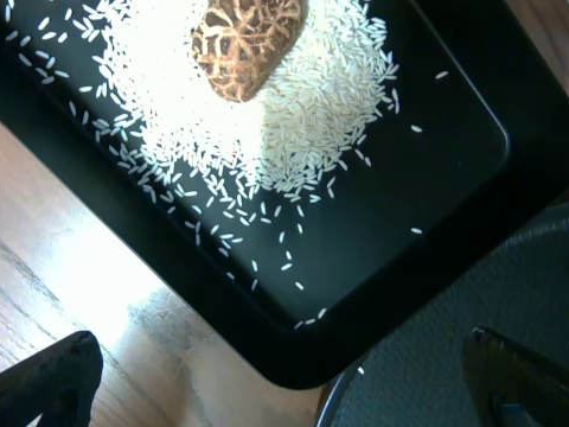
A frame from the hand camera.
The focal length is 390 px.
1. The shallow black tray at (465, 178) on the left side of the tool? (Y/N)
N
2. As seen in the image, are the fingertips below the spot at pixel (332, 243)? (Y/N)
Y
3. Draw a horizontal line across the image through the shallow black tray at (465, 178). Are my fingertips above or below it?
below
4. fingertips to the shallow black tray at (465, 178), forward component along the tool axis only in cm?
12.8 centimetres
